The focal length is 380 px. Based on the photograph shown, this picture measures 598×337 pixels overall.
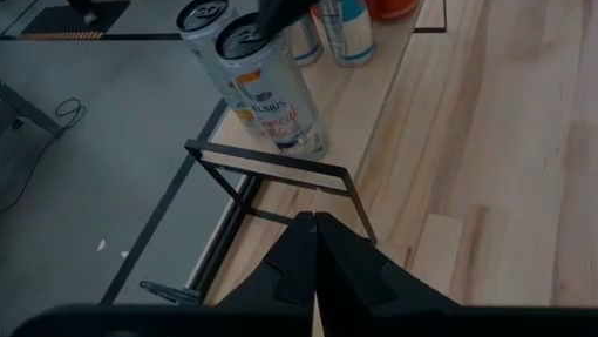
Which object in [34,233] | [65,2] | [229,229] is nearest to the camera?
[229,229]

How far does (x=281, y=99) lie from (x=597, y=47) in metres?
0.48

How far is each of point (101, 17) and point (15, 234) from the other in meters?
2.07

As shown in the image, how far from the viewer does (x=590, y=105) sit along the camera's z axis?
1.628 ft

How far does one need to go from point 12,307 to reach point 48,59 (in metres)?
2.23

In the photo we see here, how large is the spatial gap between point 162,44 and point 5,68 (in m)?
1.87

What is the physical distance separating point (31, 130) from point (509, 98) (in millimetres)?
2976

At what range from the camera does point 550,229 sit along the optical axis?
433 millimetres

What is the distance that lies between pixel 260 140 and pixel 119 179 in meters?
1.79

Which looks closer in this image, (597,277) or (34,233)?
(597,277)

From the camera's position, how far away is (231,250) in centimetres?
55.0

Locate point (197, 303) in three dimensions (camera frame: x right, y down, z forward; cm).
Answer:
(-13.6, 18.0, 50.1)

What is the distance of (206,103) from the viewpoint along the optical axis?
208.7 centimetres

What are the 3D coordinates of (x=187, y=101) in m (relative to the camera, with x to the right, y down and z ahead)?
(-0.646, -0.385, 2.155)

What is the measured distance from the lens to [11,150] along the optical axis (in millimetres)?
2504

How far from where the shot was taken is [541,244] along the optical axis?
0.43 meters

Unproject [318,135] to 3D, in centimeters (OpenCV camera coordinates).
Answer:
(2.0, -3.5, 40.1)

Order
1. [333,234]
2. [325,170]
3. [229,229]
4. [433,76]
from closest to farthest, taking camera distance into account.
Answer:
1. [333,234]
2. [325,170]
3. [229,229]
4. [433,76]

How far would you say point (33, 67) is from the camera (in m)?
3.12

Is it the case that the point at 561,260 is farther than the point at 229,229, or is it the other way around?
the point at 229,229

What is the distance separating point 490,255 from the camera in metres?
0.44

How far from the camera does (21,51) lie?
3.39 meters

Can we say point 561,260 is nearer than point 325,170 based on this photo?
No
